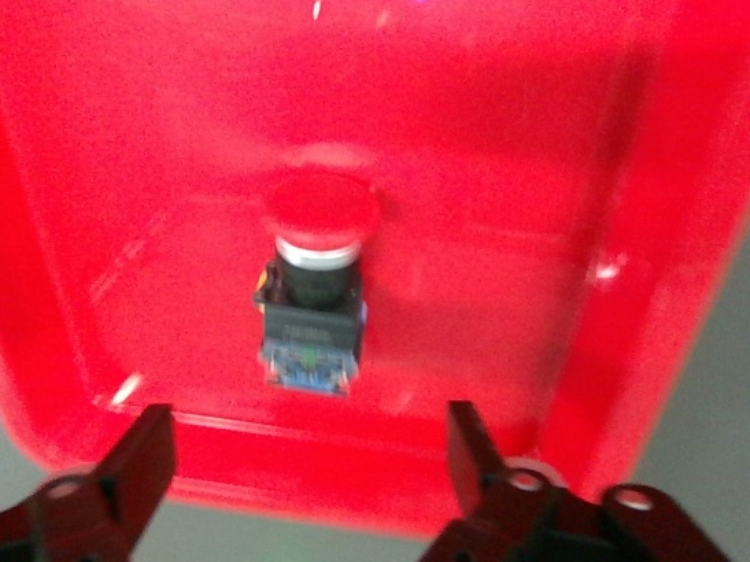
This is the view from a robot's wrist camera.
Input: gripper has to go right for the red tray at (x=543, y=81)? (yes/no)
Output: yes
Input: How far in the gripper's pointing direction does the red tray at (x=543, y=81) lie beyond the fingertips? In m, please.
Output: about 0.006 metres
